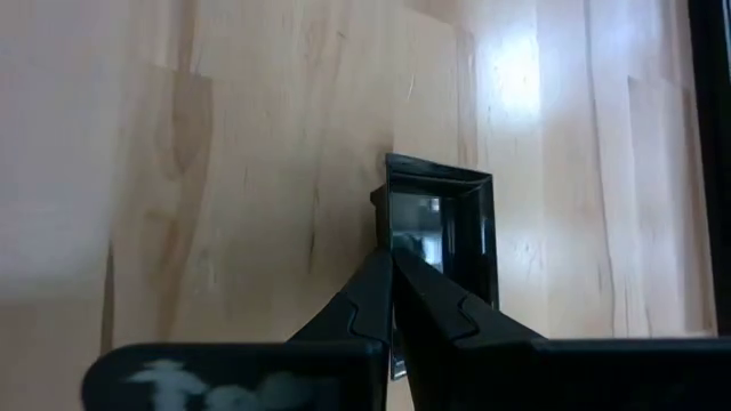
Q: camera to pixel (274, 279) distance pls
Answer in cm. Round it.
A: About 11 cm.
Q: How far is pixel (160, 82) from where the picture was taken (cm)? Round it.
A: Roughly 10 cm.
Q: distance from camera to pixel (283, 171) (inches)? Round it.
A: Somewhere near 5 in.
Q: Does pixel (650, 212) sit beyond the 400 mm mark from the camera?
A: No.
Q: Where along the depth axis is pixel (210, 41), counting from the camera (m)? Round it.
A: Its depth is about 0.11 m.
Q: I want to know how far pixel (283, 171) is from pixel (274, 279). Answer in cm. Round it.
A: Roughly 3 cm.
